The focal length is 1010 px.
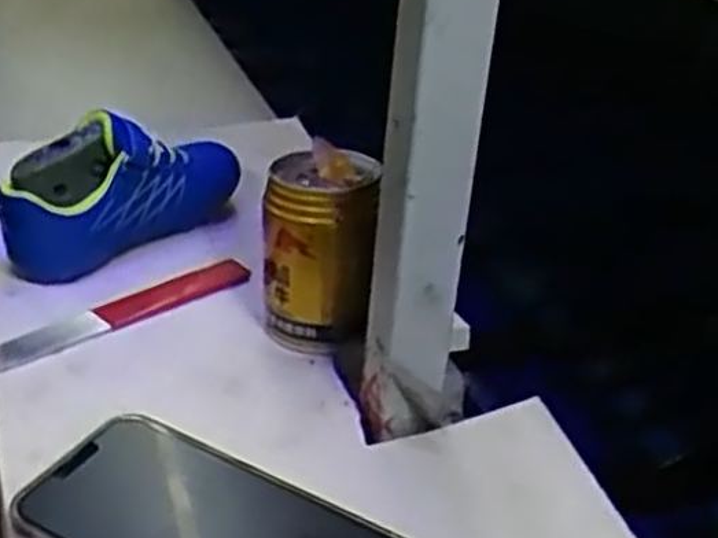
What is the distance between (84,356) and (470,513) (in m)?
0.210

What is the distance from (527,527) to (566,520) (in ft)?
0.058

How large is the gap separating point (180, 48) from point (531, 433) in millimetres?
685

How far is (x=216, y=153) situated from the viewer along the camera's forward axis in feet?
2.165

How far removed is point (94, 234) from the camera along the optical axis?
22.61 inches

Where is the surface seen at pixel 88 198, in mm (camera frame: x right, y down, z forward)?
(-152, -40, 562)

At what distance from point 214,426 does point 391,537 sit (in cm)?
9.8

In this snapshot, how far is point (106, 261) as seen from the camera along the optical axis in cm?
58.3

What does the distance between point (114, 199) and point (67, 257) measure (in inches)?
1.67

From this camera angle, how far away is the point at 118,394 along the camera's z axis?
0.479 meters

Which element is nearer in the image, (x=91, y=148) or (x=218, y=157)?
(x=91, y=148)

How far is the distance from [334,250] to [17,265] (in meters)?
0.196

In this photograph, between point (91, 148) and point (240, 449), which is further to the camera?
point (91, 148)

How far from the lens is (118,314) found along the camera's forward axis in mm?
541

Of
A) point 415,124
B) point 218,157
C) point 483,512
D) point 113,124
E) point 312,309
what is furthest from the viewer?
point 218,157

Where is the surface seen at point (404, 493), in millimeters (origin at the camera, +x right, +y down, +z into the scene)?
(20, 98, 445)

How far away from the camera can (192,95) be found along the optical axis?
3.197 ft

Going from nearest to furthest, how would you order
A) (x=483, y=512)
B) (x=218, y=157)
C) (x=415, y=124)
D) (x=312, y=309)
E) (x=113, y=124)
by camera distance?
1. (x=415, y=124)
2. (x=483, y=512)
3. (x=312, y=309)
4. (x=113, y=124)
5. (x=218, y=157)

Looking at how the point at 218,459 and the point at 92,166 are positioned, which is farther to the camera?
the point at 92,166

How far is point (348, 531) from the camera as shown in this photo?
16.47 inches

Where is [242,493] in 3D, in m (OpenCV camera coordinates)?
(-0.051, 0.097, 0.436)

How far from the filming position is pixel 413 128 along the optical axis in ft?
1.297

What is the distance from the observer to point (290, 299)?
51.7cm
